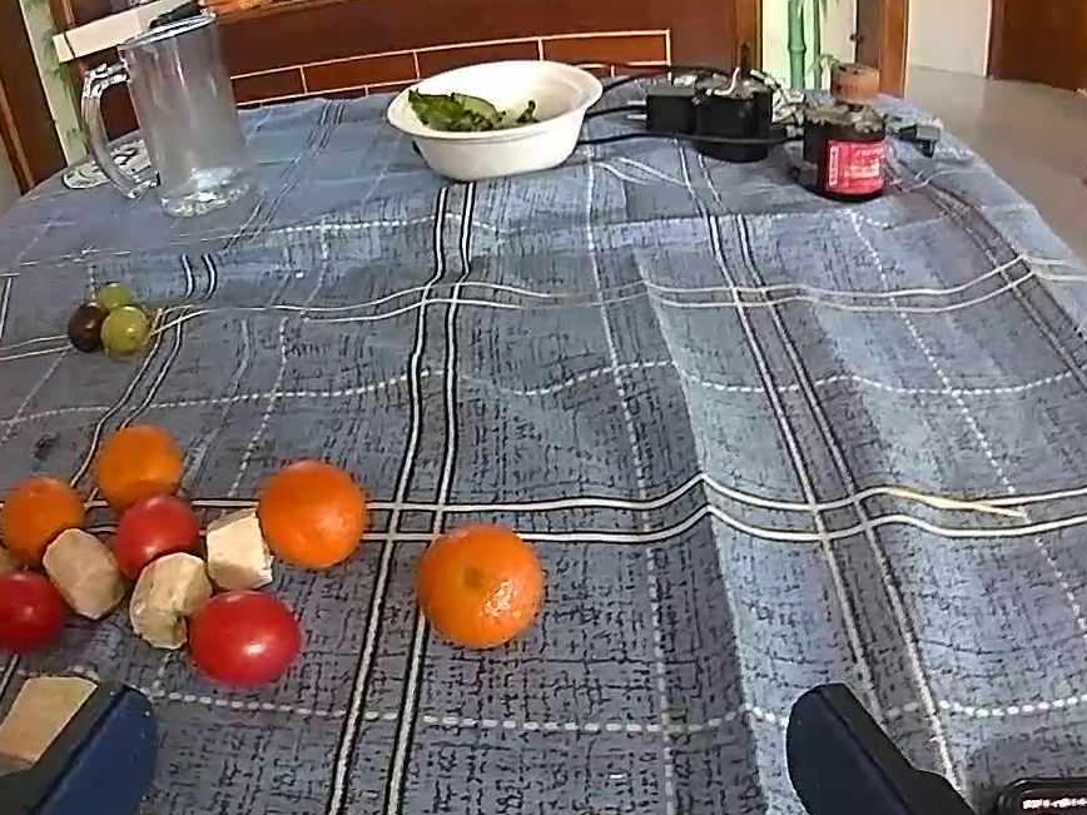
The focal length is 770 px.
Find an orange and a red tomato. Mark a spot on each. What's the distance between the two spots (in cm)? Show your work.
Orange: pixel (475, 576), depth ≈ 21.2 cm
Red tomato: pixel (238, 637), depth ≈ 21.2 cm
Gap in the image plane ≈ 7.1 cm
Depth gap = 21.2 - 21.2 = 0.0 cm
Total distance = √(gap in the image plane² + depth gap²) = √(7.1² + 0.0²) = 7.1 cm
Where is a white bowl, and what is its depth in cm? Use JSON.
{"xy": [559, 89], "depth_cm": 52.2}
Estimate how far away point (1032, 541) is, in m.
0.218
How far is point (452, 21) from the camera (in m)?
1.071
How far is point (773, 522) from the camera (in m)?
0.247
